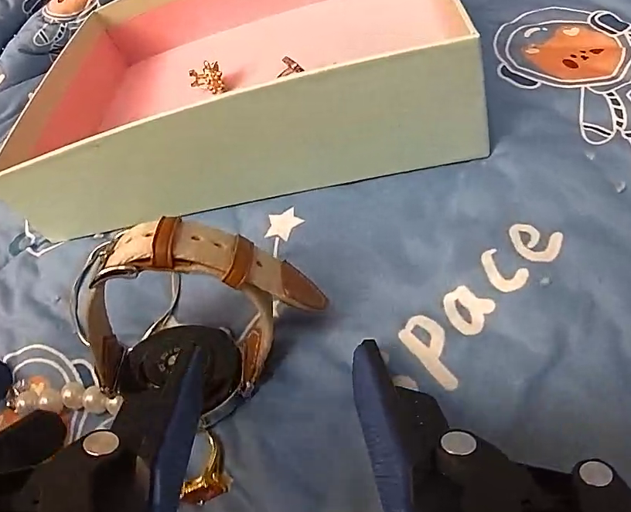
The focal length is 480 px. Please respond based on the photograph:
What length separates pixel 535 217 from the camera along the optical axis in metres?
0.14

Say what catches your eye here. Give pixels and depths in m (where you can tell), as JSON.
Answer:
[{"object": "gold ring", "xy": [207, 476]}, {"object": "box", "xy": [247, 148], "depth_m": 0.154}, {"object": "watch", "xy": [193, 318], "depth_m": 0.157}]

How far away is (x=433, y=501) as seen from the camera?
0.07m

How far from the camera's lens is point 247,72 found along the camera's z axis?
0.756ft

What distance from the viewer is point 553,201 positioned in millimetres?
136

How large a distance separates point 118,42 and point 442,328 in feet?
0.88

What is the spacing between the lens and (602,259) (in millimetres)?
121

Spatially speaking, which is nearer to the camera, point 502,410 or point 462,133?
point 502,410

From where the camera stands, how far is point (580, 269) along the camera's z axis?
122mm

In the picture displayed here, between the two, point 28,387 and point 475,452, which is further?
point 28,387

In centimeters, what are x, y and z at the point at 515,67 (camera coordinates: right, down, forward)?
(8.3, -7.5, 17.1)

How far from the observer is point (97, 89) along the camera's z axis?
0.25 metres

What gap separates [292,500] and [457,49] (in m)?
0.13

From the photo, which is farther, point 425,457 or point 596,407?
point 596,407

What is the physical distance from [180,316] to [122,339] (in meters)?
0.03

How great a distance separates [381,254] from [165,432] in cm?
8.7

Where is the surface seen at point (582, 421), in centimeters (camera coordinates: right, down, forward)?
(6.8, 4.2, 10.1)

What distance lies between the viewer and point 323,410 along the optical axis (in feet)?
0.41
